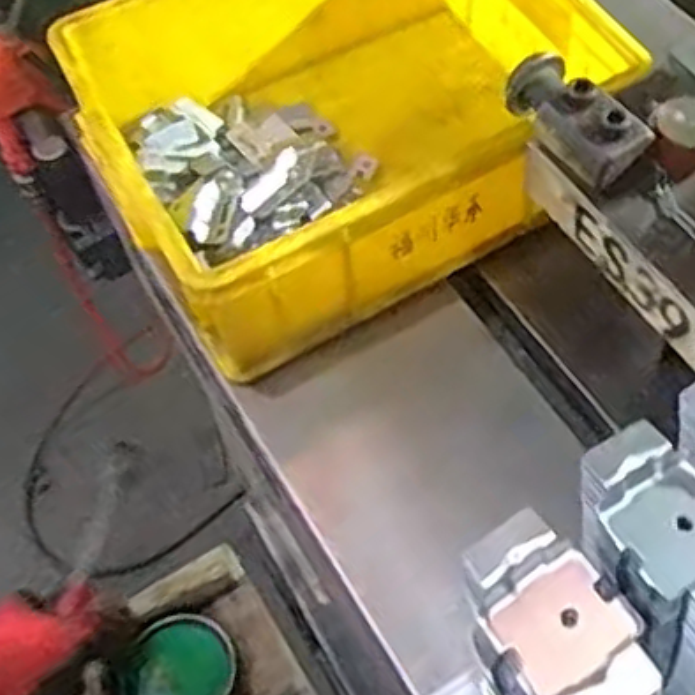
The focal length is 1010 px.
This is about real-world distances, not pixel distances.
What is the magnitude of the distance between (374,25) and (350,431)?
1.166ft

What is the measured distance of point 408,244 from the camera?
26.21 inches

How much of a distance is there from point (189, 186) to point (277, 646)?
12.77 inches

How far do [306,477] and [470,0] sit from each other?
410mm

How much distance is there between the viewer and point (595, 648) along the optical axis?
1.426 feet

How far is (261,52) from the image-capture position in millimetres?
788

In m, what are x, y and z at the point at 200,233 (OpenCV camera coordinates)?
(-0.098, -0.078, 0.690)

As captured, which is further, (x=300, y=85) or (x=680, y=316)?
(x=300, y=85)

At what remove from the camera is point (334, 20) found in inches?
31.38

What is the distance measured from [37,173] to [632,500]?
0.605 meters

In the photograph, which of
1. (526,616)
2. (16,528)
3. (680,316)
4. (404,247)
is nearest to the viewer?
(526,616)

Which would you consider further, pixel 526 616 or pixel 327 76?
pixel 327 76

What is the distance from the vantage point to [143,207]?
2.012ft

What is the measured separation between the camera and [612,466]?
45.2 cm

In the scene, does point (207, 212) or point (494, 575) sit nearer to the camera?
point (494, 575)

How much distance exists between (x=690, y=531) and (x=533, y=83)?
0.283 meters

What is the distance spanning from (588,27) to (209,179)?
0.969 feet

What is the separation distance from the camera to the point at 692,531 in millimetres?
442

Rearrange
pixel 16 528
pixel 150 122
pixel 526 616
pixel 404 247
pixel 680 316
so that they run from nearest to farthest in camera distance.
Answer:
pixel 526 616, pixel 680 316, pixel 404 247, pixel 150 122, pixel 16 528

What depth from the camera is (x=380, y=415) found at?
0.668 metres

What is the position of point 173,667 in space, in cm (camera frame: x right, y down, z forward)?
(-10.8, 20.0, 71.0)

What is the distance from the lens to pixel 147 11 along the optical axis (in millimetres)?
715

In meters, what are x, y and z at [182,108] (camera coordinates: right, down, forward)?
(-0.125, -0.182, 0.762)
